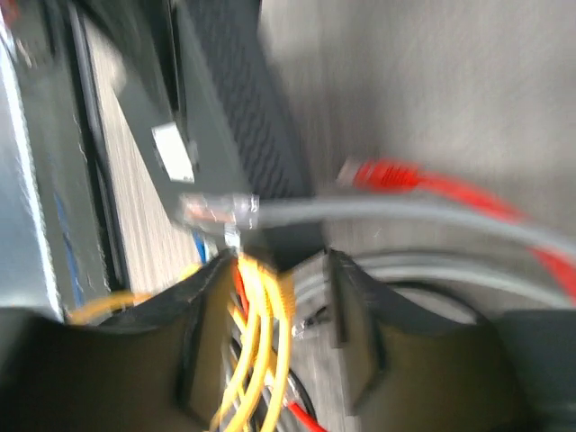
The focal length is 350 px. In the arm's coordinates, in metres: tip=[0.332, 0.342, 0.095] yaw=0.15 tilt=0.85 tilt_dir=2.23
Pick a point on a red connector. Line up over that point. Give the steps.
Red connector: at (381, 175)
Spot straight below the gripper: (282, 258)
Offset right in the image ≈ 0.020 m
Offset up in the image ≈ 0.032 m
Image right, in the arm's axes = (cos(yaw), sin(yaw)) = (cos(0.15), sin(0.15)) = (0.989, 0.149)
Image up, in the arm's axes = (-sin(yaw), cos(yaw)) = (-0.149, 0.989)
Move = offset right × image right + offset up × image up = 0.020 × (0.989, 0.149) + 0.032 × (-0.149, 0.989) = (0.015, 0.035) m
New position = tip + move = (0.332, 0.342) + (0.015, 0.035) = (0.347, 0.377) m
Length of the move = √(0.015² + 0.035²) = 0.038 m
Lined up before moving (within 0.02 m)? 0.038 ≥ 0.02, so no
